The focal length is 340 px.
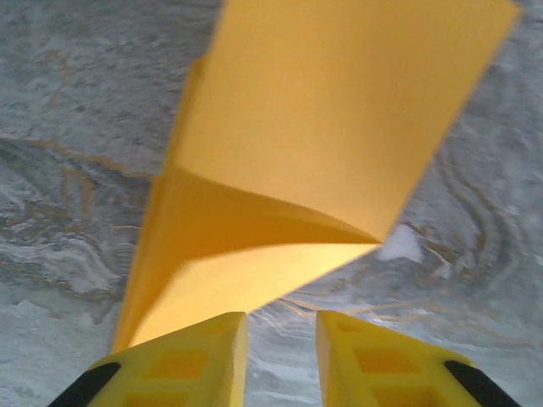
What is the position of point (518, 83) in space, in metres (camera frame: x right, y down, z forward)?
(0.108, -0.052, 0.143)

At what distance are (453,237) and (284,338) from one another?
0.091m

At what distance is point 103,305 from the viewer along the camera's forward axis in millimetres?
137

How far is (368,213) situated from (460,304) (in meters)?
0.072

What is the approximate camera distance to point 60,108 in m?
0.120

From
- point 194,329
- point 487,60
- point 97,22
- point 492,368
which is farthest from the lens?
point 492,368

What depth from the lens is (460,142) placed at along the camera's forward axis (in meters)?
0.145

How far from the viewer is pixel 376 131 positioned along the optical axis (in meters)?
0.131

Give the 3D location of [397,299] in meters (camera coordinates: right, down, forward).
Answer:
(0.060, 0.045, 0.156)

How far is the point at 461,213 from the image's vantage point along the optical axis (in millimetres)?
152

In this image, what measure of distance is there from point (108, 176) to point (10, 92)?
1.67 inches

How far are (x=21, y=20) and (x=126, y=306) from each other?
0.357 feet

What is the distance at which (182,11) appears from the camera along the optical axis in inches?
4.69

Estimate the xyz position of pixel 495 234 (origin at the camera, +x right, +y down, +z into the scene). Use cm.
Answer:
(10.7, 1.5, 15.7)

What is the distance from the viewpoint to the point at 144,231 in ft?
0.432

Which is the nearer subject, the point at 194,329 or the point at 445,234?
the point at 194,329

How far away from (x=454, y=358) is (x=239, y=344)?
0.151 feet

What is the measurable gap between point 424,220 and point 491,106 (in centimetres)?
5.7

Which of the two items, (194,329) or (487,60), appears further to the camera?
(487,60)

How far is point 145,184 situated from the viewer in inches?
5.11

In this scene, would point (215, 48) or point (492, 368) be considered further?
point (492, 368)

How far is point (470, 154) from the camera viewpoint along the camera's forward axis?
14.7cm

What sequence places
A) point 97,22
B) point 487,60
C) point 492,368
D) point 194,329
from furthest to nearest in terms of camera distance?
1. point 492,368
2. point 487,60
3. point 97,22
4. point 194,329
